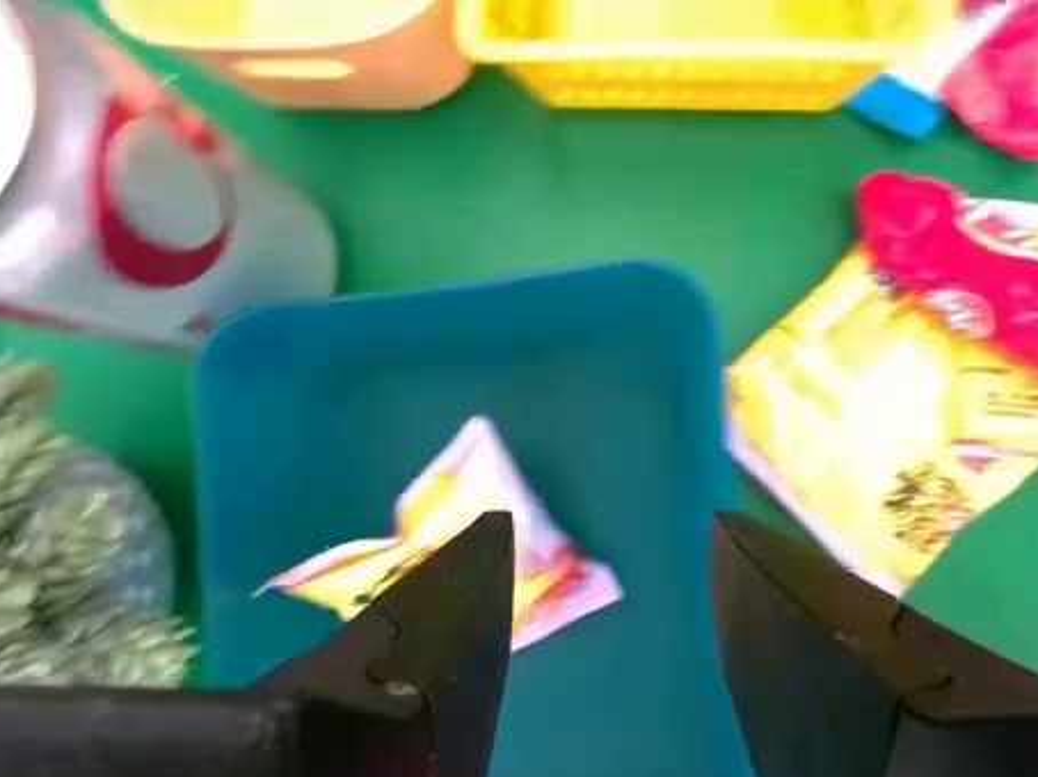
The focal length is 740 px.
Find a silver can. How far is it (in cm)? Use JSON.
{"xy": [5, 170], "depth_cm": 12.9}
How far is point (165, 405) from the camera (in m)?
0.26
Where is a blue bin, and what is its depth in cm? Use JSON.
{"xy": [346, 380], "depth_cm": 23.2}
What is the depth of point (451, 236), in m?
0.24
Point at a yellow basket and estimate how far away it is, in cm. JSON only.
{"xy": [732, 55], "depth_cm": 17.2}
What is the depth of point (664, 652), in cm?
21.9
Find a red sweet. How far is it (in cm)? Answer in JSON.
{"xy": [952, 254], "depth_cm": 19.3}
